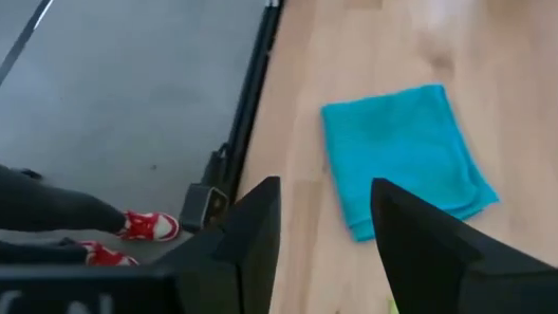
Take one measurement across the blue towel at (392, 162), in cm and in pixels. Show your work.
Actual size ≈ 14.7 cm
Opposite edges: (333, 175), (465, 146)
Size in the image = sqrt((465 - 333)^2 + (175 - 146)^2) = 135 px
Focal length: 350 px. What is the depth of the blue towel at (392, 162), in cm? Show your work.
Distance = focal length * actual size / size in the image = 350 * 14.7 / 135 = 38.1 cm
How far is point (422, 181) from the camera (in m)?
0.365
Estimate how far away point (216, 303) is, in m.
0.046
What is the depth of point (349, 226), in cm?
35.0
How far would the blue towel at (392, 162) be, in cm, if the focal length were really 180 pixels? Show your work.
Distance = focal length * actual size / size in the image = 180 * 14.7 / 135 = 19.6 cm
